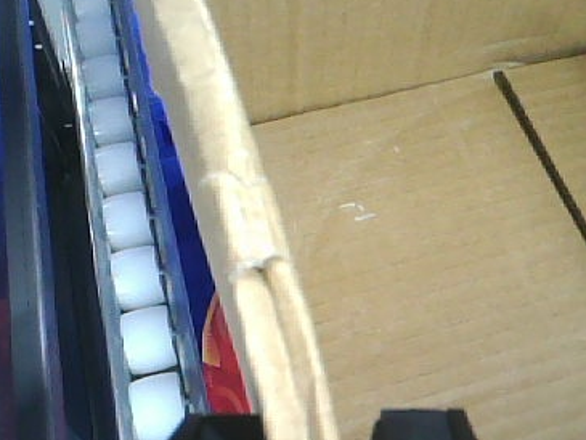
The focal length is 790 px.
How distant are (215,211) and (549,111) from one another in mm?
294

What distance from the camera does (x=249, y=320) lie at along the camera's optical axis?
97 mm

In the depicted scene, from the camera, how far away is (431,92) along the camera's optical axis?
0.368 metres

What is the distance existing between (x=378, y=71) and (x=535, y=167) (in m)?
0.082

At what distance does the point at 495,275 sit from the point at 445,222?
31 mm

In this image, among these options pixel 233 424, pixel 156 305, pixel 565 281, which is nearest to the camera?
pixel 233 424

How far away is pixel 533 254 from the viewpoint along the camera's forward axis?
0.330 metres

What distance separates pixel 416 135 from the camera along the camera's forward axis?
1.173 feet

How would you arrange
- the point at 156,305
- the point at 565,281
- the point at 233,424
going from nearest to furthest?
1. the point at 233,424
2. the point at 565,281
3. the point at 156,305

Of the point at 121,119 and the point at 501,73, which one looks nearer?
the point at 501,73

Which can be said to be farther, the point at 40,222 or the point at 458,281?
the point at 40,222

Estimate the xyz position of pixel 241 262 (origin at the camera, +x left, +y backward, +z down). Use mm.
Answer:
(6, -99, 5)

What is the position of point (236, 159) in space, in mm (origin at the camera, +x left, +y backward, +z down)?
(8, -108, -8)

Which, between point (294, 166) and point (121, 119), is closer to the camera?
point (294, 166)

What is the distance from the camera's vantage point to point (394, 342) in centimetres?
31.2

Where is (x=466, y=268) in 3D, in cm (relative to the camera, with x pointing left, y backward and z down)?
(-7.2, -32.7, 2.0)

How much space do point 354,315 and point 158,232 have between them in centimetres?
15.7

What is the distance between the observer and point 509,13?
1.115 ft

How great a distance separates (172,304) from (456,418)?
1.029 ft

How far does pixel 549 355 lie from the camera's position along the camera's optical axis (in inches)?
12.17

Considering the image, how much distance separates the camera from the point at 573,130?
0.359 meters

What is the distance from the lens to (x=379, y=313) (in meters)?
0.318

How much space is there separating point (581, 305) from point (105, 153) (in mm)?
276
